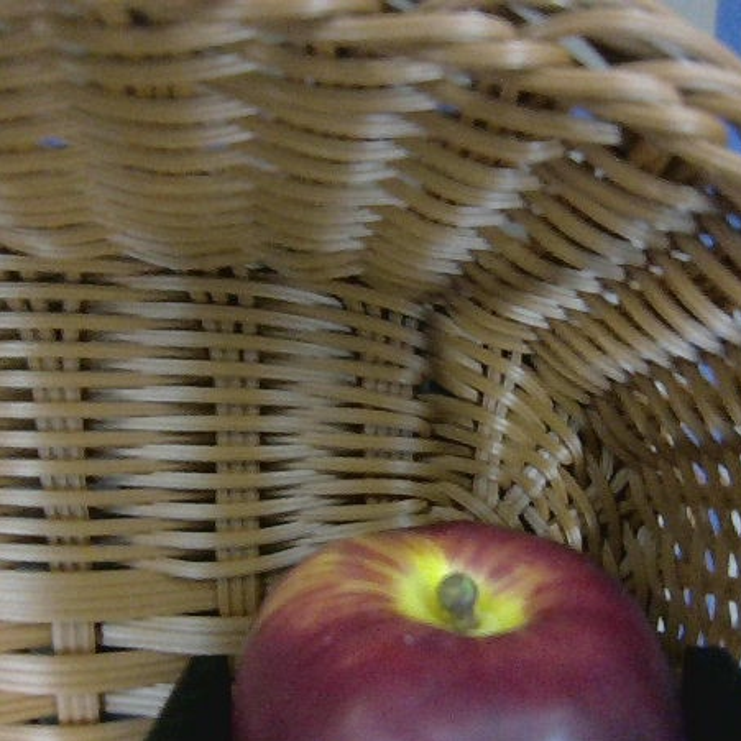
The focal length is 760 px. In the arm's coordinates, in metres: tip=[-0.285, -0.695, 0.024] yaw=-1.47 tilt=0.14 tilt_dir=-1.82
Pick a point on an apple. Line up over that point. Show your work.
Apple: at (442, 656)
Going straight down, the gripper lands at: (443, 647)
Offset right in the picture ≈ -0.009 m
Offset up in the picture ≈ 0.024 m
Picture right, in the arm's axes = (cos(yaw), sin(yaw)) = (cos(-1.47), sin(-1.47)) = (0.101, -0.995)
Picture up, in the arm's axes = (-sin(yaw), cos(yaw)) = (0.995, 0.101)
Move = offset right × picture right + offset up × picture up = -0.009 × (0.101, -0.995) + 0.024 × (0.995, 0.101) = (0.023, 0.011) m
New position = tip + move = (-0.285, -0.695) + (0.023, 0.011) = (-0.262, -0.684) m
Length of the move = √(0.023² + 0.011²) = 0.025 m
Lined up already (within 0.02 m)? 0.025 ≥ 0.02, so no
